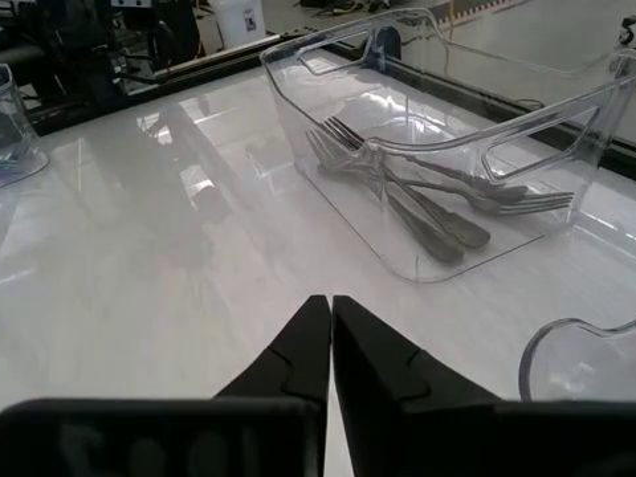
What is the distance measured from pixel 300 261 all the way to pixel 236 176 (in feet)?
0.518

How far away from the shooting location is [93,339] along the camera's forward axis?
28.7 centimetres

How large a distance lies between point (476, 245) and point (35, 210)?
443mm

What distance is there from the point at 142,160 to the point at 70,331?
267mm

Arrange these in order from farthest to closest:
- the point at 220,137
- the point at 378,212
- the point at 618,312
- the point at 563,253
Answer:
the point at 220,137
the point at 378,212
the point at 563,253
the point at 618,312

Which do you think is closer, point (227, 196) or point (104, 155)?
point (227, 196)

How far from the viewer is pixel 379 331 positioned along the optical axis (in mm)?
84

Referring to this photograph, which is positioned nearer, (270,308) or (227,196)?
(270,308)

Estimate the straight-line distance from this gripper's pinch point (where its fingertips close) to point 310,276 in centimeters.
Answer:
20.0

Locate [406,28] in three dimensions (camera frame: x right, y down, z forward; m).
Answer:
(0.135, -0.326, 0.680)

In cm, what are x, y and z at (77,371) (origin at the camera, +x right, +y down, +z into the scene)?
(-15.6, 8.6, 26.7)

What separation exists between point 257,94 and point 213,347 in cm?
45.4

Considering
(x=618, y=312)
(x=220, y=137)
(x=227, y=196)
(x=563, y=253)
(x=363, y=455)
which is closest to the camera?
(x=363, y=455)

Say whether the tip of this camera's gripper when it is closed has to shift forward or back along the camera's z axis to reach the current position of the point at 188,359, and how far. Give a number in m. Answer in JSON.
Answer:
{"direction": "forward", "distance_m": 0.155}

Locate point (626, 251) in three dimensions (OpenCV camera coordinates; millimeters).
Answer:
(196, 8, 287)

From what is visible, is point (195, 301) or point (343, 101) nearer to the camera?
point (195, 301)

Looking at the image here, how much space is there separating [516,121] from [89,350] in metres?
0.293

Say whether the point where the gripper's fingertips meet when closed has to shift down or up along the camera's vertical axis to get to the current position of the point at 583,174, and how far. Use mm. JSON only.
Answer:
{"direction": "up", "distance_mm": 65}

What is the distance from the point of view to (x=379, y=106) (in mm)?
524

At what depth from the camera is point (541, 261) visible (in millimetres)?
290

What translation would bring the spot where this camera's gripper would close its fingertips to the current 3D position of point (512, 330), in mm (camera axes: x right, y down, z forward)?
(107, 33, 143)

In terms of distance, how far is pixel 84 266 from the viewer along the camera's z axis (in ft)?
1.164

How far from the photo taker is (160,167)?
0.486m

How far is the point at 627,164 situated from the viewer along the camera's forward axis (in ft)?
1.128

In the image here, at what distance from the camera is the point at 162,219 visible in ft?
1.302

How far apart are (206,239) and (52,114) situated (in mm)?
473

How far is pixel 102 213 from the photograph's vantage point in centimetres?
42.0
